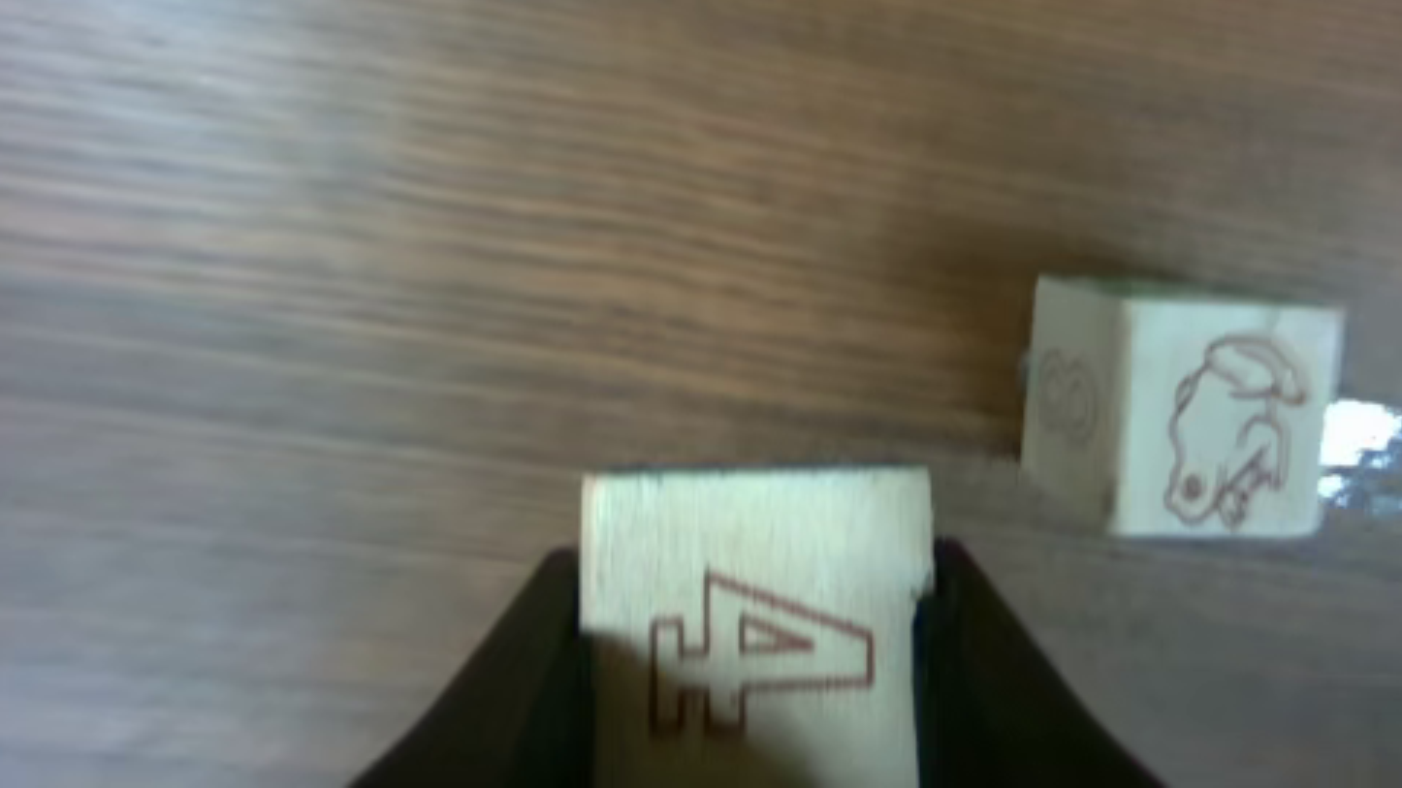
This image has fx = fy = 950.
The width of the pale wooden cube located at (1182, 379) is 3.8 cm.
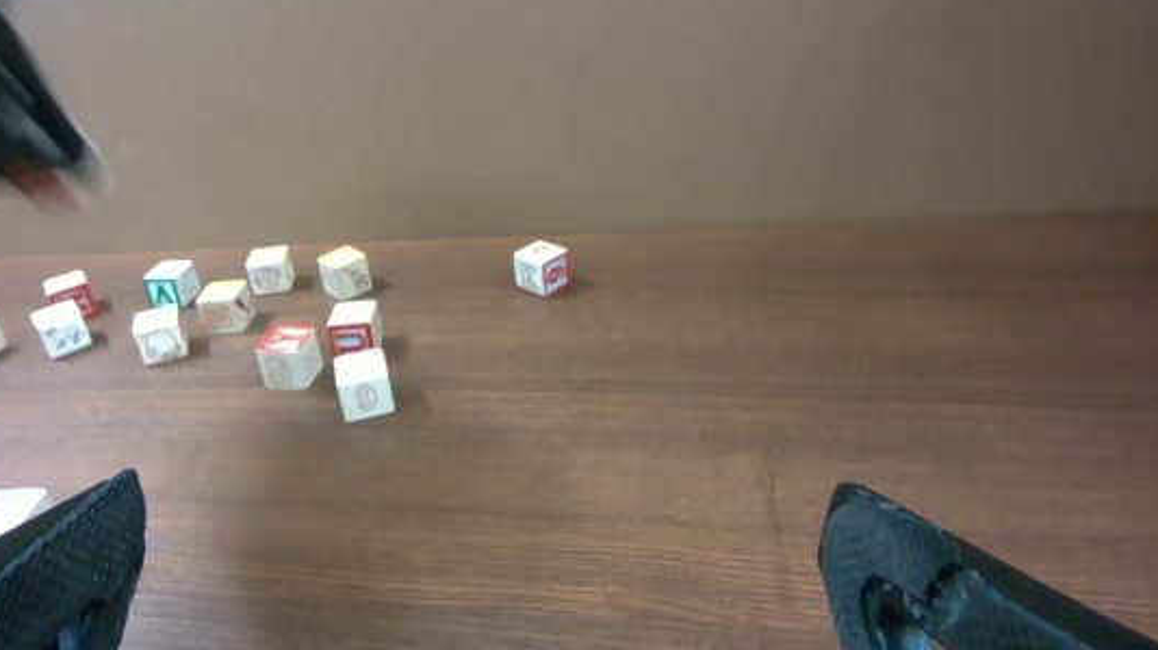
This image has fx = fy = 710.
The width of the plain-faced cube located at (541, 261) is 4.1 cm.
